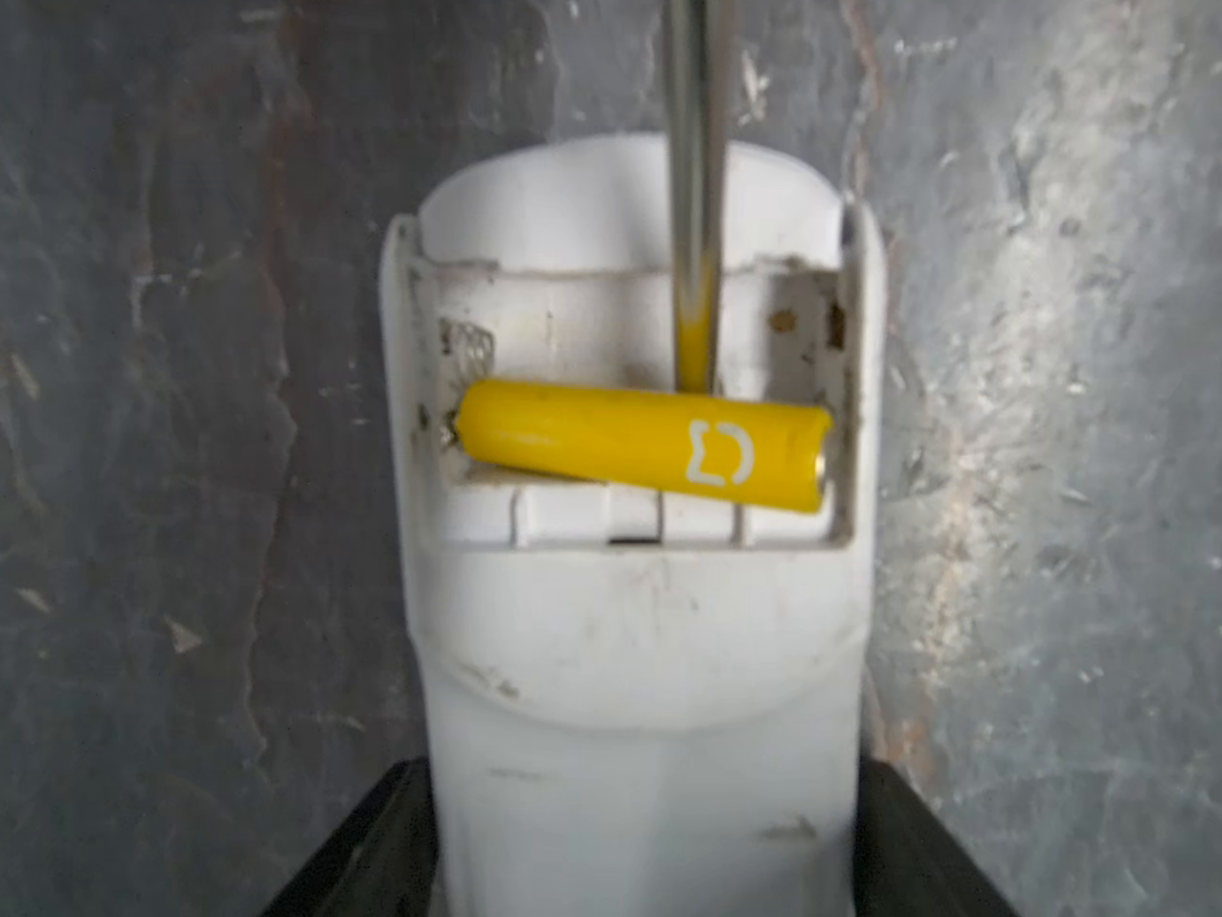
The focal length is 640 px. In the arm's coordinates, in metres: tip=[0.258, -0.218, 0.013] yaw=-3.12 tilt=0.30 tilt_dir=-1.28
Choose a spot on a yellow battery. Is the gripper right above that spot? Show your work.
Yellow battery: pixel (704, 446)
Spot straight below the gripper: (631, 809)
Error right in the picture ≈ 0.009 m
Error up in the picture ≈ 0.055 m
Picture right, in the arm's axes = (cos(yaw), sin(yaw)) = (cos(-3.12), sin(-3.12)) = (-1.000, -0.022)
Picture up, in the arm's axes = (-sin(yaw), cos(yaw)) = (0.022, -1.000)
Move = error right × picture right + error up × picture up = 0.009 × (-1.000, -0.022) + 0.055 × (0.022, -1.000) = (-0.008, -0.055) m
Target = tip + move = (0.258, -0.218) + (-0.008, -0.055) = (0.250, -0.273) m
Distance to move = √((-0.008)² + (-0.055)²) = 0.056 m
Lined up (within 0.02 m)? 0.056 ≥ 0.02, so no
